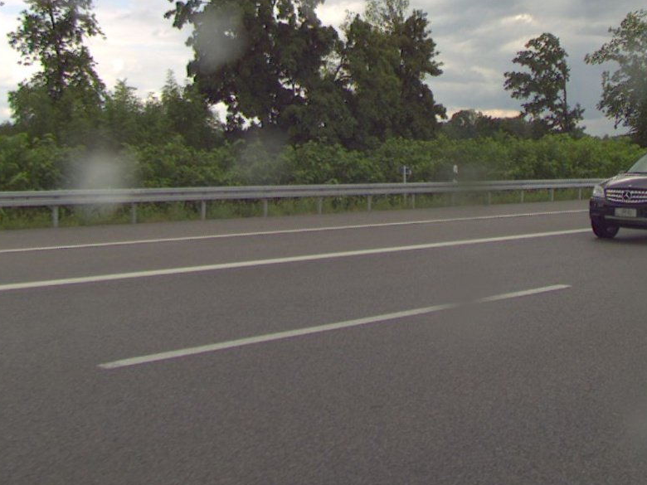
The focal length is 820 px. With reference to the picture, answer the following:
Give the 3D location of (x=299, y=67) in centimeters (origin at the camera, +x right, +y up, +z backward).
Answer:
(-92, 618, -2974)

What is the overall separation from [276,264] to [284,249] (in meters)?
1.62

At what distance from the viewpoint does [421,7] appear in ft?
123

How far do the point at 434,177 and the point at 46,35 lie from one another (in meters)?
15.9

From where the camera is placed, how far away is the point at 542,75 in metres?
62.9

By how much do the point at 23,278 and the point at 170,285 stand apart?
71.3 inches

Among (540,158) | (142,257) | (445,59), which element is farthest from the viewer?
(445,59)

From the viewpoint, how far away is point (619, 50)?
69284mm

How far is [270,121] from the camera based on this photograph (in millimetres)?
32371

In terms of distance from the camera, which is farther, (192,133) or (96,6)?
(96,6)

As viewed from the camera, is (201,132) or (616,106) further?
(616,106)

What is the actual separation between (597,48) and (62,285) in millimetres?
67169

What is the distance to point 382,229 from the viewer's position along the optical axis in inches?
660

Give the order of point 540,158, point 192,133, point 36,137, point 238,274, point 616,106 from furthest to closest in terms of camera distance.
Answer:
1. point 616,106
2. point 540,158
3. point 192,133
4. point 36,137
5. point 238,274

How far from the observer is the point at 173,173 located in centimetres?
2284

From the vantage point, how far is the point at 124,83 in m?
25.8

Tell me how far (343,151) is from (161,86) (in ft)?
21.5

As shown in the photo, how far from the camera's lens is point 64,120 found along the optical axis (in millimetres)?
26289

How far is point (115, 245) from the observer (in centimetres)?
1352

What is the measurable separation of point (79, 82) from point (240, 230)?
17.7m

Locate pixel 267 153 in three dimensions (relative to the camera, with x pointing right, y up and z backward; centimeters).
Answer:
(-209, 316, -3025)

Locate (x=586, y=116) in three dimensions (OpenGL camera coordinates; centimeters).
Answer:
(1933, 901, -6083)

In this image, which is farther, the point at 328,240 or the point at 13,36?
the point at 13,36
